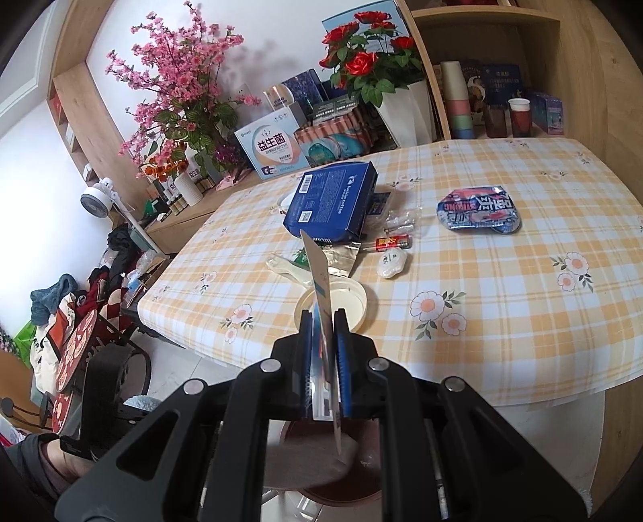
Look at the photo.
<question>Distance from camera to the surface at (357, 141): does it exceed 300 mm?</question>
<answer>Yes</answer>
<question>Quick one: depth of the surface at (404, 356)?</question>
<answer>About 222 mm</answer>
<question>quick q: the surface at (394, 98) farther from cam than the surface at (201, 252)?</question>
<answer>No</answer>
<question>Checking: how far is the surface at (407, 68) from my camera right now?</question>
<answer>About 462 mm</answer>
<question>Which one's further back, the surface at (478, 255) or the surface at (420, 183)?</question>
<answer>The surface at (420, 183)</answer>
